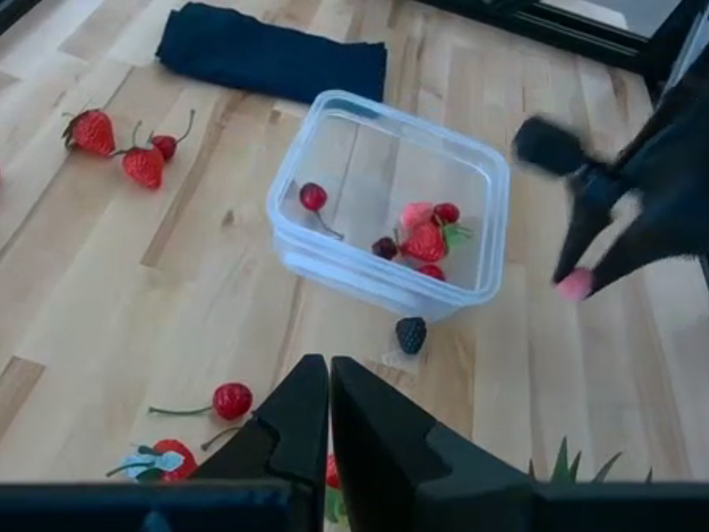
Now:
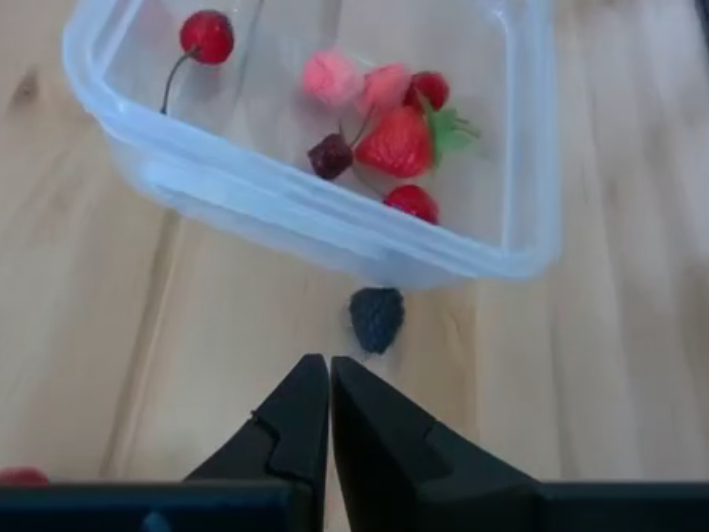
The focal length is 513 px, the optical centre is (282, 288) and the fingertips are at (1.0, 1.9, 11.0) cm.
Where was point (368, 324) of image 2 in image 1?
[405, 337]
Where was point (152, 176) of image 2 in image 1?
[288, 259]
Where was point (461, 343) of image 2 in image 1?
[466, 356]
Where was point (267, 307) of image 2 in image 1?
[349, 327]
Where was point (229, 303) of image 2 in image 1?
[329, 324]
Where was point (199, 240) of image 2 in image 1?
[314, 292]
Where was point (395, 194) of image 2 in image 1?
[422, 268]
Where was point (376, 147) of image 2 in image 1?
[413, 245]
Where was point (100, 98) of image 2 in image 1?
[277, 219]
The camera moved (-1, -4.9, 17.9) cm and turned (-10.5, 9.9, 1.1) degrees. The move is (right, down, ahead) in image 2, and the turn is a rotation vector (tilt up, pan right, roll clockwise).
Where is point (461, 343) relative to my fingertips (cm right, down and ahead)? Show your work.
Match in image 1: (466, 356)
Lens distortion: small
Corrected for the turn = (466, 356) rotated by (10.5, -9.9, -1.1) degrees = (370, 258)
Parallax in x = 370 - 461 = -91 px
Pixels from centre = 370 - 282 = 88 px
Depth = (focal length * move right - pixels from centre * move ahead) / parallax = (513 * (-1) - 88 * 17.9) / (-91) = (-513 - 1575.2) / (-91) = -2088.2 / (-91) = 22.9 cm
Right of the camera = (x - centre x) * depth / focal length = (461 - 282) * 22.9 / 513 = 8.0 cm
Down from the camera = (y - centre y) * depth / focal length = (343 - 288) * 22.9 / 513 = 2.5 cm
Offset = (right, down, depth) - fingertips = (8.0, 2.5, 22.9) - (1.0, 1.9, 11.0) = (7.0, 0.6, 11.9) cm
Would the fingertips close on that exact spot? no
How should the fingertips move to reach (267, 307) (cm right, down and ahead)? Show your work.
Match in image 1: (349, 327)
Lens distortion: small
Corrected for the turn = (349, 327) rotated by (10.5, -9.9, -1.1) degrees = (260, 232)
Parallax in y = 232 - 307 = -75 px
Pixels from centre = 232 - 288 = -56 px
Depth = (focal length * move down - pixels from centre * move ahead) / parallax = (513 * (-4.9) - (-56) * 17.9) / (-75) = (-2513.7 - (-1002.4)) / (-75) = -1511.3 / (-75) = 20.2 cm
Right of the camera = (x - centre x) * depth / focal length = (267 - 282) * 20.2 / 513 = -0.6 cm
Down from the camera = (y - centre y) * depth / focal length = (307 - 288) * 20.2 / 513 = 0.7 cm
Offset = (right, down, depth) - fingertips = (-0.6, 0.7, 20.2) - (1.0, 1.9, 11.0) = (-1.6, -1.2, 9.2) cm
Would the fingertips close on that exact spot? no
